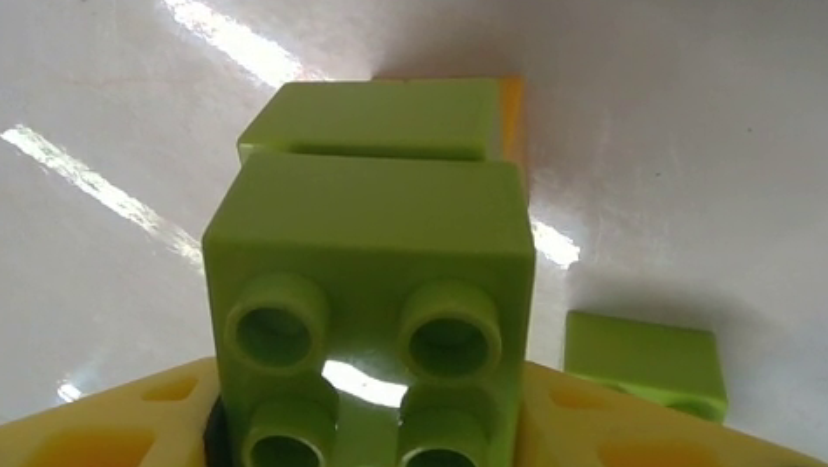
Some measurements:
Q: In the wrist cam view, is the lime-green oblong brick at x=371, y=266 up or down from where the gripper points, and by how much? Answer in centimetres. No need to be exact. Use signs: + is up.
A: +3
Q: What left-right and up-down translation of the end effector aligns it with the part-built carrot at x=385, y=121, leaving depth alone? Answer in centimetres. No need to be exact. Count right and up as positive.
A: (+0, +4)
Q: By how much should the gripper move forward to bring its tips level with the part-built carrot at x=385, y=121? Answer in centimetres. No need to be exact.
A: 1
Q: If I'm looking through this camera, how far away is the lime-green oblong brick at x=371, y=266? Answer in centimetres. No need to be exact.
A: 7
